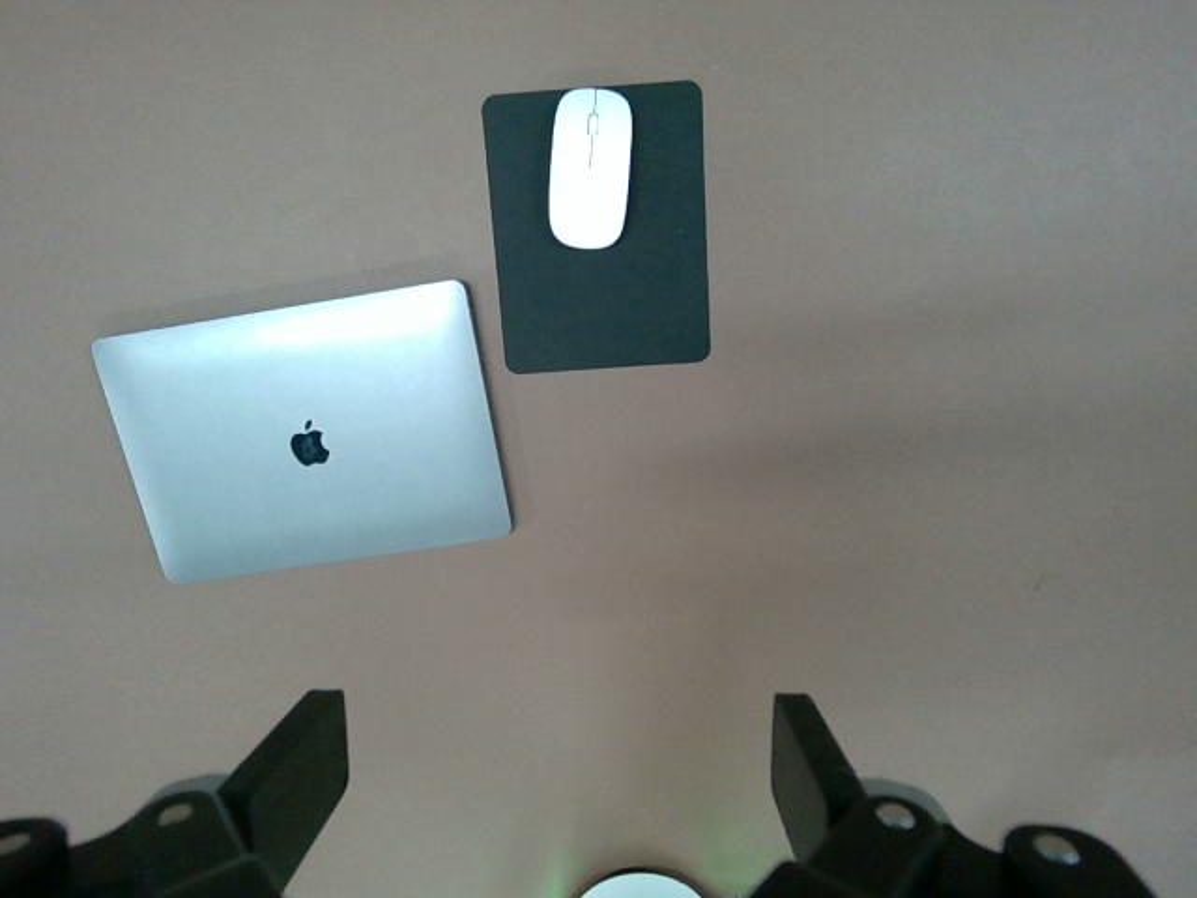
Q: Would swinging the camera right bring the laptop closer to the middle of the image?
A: no
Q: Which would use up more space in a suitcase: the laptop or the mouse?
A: the laptop
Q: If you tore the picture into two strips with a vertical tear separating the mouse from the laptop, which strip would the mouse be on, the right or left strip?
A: right
